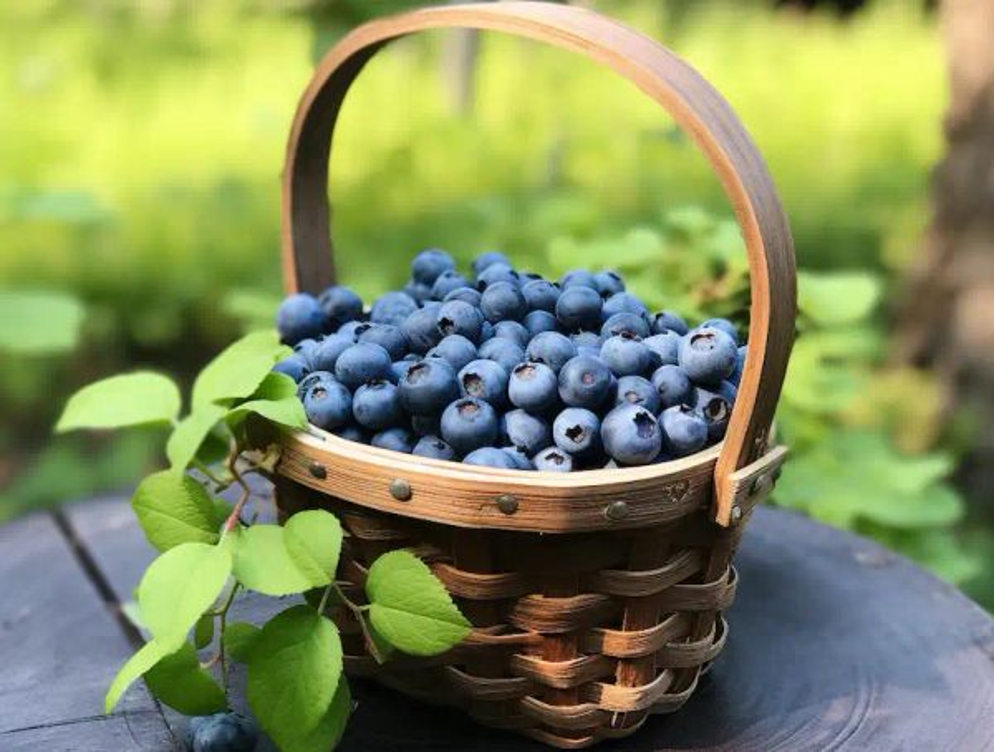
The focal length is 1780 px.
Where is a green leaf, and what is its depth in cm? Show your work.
Position in the image: (294, 674)
Opposite edges: (284, 749), (303, 607)
Size in pixels = √((303 - 284)² + (749 - 607)²) = 143 px
True size ≈ 3.7 cm
Depth = focal length · true size / size in pixels = 1780 · 3.7 / 143 = 46.1 cm
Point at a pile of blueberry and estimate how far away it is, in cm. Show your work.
Position in the image: (511, 368)
Opposite edges: (282, 338), (736, 388)
Size in pixels = √((736 - 282)² + (388 - 338)²) = 457 px
True size ≈ 12.3 cm
Depth = focal length · true size / size in pixels = 1780 · 12.3 / 457 = 47.9 cm
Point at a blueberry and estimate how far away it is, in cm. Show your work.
Position in the image: (708, 355)
Opposite edges: (681, 342), (734, 370)
Size in pixels = √((734 - 681)² + (370 - 342)²) = 60 px
True size ≈ 1.6 cm
Depth = focal length · true size / size in pixels = 1780 · 1.6 / 60 = 47.5 cm
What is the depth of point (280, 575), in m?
0.46
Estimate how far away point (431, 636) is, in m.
0.45
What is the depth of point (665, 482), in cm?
45.1
